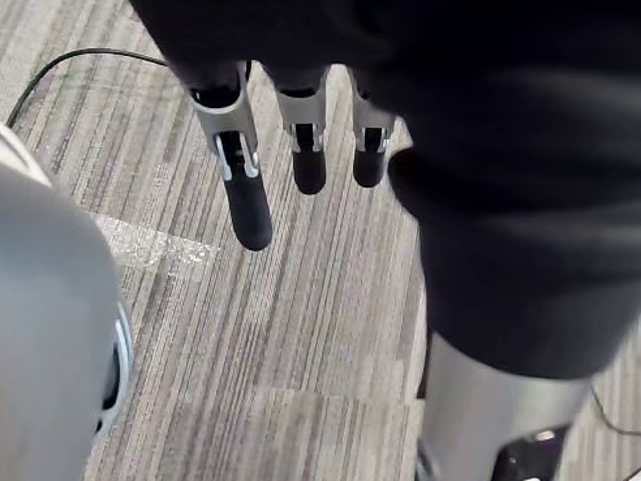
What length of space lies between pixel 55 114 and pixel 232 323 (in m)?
0.333

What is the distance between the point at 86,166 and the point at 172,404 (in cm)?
31.7

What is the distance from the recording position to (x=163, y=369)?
0.530 metres

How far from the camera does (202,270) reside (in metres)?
0.553

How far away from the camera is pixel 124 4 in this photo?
1.675ft

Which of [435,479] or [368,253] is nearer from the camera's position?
[435,479]

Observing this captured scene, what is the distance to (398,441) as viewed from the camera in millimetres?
694

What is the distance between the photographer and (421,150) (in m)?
0.059

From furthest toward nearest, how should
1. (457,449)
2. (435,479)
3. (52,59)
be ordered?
(52,59) → (435,479) → (457,449)

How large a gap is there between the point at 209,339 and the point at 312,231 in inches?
8.50

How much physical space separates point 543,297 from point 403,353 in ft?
2.270

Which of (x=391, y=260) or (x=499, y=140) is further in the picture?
(x=391, y=260)

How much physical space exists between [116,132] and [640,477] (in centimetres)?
131.6

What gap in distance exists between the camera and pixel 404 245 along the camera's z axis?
0.704 m

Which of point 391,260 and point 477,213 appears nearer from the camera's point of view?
point 477,213

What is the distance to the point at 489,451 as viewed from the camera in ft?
0.205

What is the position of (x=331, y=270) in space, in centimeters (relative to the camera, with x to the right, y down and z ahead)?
(1.9, 4.9, 63.9)

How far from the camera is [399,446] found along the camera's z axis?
69.5 cm

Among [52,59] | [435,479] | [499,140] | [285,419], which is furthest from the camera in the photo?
[285,419]

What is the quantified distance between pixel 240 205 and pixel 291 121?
0.040 metres

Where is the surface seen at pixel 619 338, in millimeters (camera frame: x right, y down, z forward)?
(41, 13, 51)

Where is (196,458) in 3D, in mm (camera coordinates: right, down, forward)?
(-165, 291, 545)

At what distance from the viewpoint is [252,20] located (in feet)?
0.225
